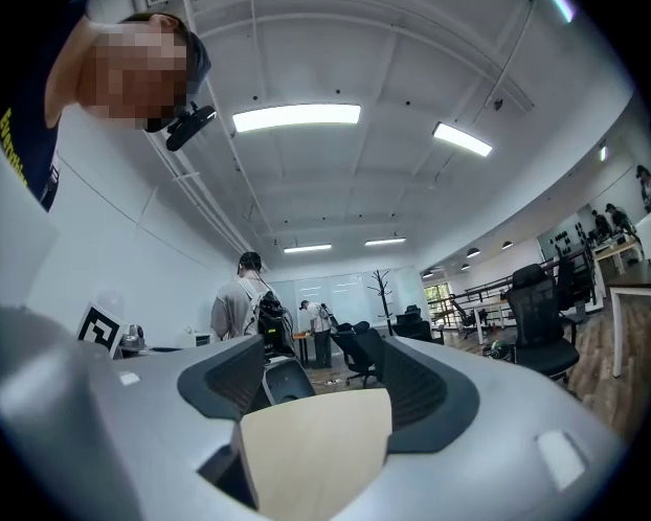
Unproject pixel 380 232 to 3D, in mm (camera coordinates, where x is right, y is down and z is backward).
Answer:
(1838, -928, -5108)

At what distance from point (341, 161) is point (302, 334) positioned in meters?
3.96

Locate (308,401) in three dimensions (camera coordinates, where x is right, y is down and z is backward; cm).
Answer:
(-8.1, 68.1, -61.4)

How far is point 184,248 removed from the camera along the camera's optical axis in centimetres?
195.9

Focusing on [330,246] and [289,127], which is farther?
[330,246]

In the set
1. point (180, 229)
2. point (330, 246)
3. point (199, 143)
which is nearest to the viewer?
point (199, 143)

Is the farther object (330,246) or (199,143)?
(330,246)

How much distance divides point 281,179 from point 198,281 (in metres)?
2.42

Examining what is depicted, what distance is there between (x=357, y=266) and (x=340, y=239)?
1050 mm

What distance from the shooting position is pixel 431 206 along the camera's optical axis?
4.18 m

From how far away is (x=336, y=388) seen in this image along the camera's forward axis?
79.89 inches

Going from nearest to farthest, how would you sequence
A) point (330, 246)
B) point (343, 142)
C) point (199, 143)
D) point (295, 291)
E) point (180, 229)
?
1. point (199, 143)
2. point (180, 229)
3. point (343, 142)
4. point (330, 246)
5. point (295, 291)

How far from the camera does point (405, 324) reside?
1853 millimetres

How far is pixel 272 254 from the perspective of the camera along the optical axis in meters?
5.05

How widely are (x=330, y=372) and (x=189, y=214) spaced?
3.91 metres

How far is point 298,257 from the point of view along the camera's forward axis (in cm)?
507.0

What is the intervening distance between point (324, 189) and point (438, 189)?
300.1 centimetres

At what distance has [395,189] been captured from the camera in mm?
3481

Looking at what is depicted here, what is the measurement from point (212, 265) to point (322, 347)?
300.7 centimetres

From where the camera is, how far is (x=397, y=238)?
4.13 metres

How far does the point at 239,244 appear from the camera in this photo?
302.3cm

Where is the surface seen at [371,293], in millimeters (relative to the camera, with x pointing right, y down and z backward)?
(1432, 1037, -4828)

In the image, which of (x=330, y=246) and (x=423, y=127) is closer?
(x=423, y=127)
